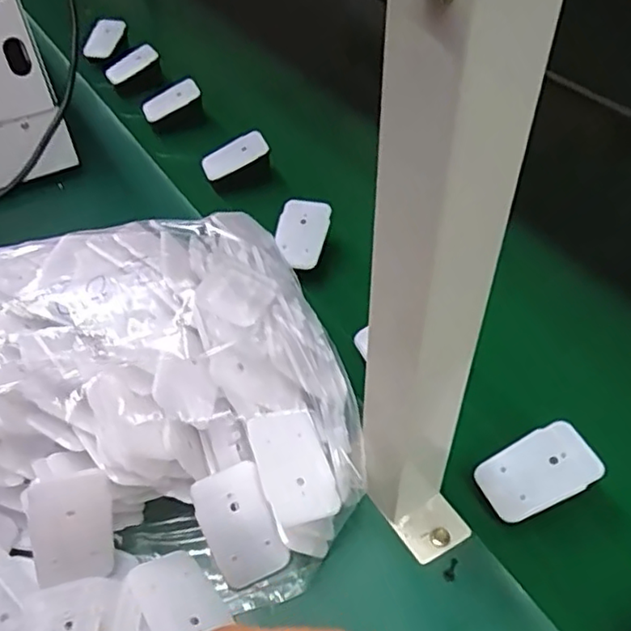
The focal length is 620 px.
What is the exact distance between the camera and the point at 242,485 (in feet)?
1.194

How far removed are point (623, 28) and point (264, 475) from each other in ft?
4.436

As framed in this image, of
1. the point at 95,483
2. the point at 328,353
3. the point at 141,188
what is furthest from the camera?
the point at 141,188

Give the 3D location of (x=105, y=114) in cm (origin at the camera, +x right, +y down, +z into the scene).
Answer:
(-21.2, -20.2, 63.6)

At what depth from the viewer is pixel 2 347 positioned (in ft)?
1.219

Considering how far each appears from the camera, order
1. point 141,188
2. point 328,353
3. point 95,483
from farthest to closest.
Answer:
1. point 141,188
2. point 328,353
3. point 95,483

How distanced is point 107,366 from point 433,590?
23.1cm

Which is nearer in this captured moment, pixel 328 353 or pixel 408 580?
pixel 408 580

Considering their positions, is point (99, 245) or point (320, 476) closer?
point (320, 476)

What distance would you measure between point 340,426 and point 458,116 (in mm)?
220

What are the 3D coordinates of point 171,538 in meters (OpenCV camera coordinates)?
(-0.090, 0.140, 0.382)

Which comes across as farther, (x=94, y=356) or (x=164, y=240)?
(x=164, y=240)

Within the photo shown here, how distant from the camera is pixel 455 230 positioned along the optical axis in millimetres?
228

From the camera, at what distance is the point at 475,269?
0.832ft

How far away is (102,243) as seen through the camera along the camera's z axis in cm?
43.2

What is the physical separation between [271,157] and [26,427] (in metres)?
0.371

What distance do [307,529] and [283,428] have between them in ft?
0.198

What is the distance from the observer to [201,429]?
36.7 cm

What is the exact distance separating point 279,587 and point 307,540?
0.109 ft

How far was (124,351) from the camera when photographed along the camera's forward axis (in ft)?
1.181

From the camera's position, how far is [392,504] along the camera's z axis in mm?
374

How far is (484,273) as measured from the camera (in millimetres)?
258

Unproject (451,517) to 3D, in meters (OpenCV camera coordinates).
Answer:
(0.084, 0.126, 0.383)
